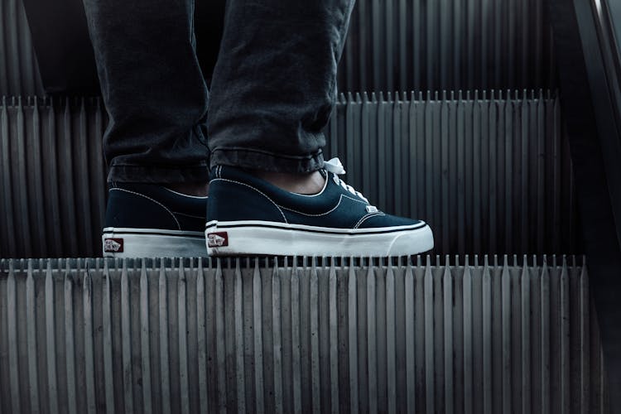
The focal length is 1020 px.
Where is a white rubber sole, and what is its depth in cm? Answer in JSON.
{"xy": [315, 240], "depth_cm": 133.5}
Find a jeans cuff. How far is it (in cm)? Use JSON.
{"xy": [267, 161], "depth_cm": 127.6}
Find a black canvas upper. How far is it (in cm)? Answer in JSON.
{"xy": [291, 205], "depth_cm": 131.2}
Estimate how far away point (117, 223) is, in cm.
136.1
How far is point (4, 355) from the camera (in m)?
1.196
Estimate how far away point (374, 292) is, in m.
1.212
